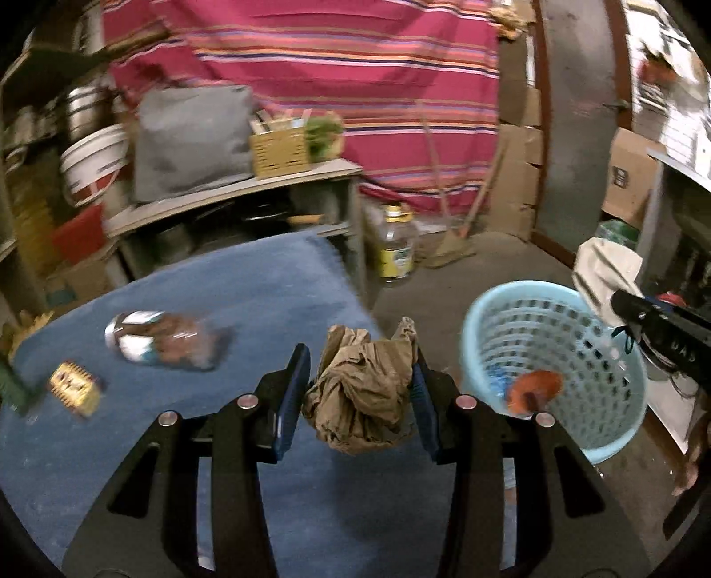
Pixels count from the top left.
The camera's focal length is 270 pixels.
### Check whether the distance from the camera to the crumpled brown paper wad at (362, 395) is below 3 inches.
No.

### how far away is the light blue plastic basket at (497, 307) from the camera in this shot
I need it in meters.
Approximately 0.310 meters.

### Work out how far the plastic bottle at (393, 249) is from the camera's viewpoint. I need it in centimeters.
Approximately 108.6 centimeters.

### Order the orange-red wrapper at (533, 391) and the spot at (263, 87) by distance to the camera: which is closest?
The orange-red wrapper at (533, 391).

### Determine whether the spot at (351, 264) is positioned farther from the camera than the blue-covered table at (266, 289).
Yes.

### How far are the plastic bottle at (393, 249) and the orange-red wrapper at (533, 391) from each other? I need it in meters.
Approximately 0.813 meters.

